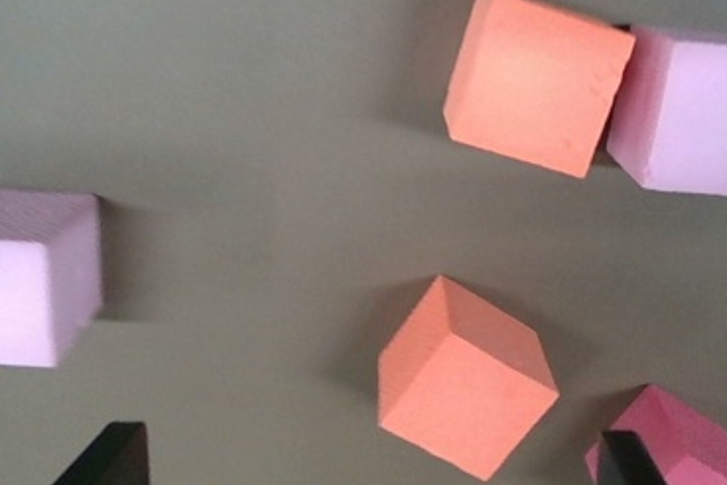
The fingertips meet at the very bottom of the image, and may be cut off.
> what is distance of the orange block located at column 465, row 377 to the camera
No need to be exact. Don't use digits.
Three hundred fifty-one millimetres.
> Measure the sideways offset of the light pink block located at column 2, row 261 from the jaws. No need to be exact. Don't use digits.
Left: one hundred sixty-nine millimetres.
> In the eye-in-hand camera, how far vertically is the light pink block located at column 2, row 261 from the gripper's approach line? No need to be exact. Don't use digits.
Up: thirteen millimetres.
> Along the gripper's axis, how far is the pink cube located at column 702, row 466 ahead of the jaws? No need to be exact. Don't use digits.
Two hundred millimetres.
